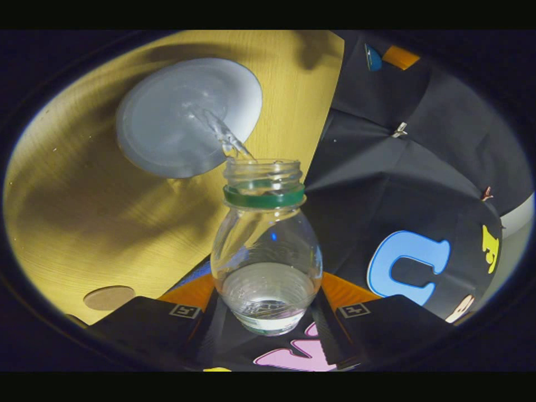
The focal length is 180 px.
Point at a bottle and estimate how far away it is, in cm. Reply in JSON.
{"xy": [265, 258], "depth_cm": 8.4}
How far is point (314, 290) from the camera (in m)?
0.10
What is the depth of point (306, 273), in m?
0.09
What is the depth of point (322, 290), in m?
0.10
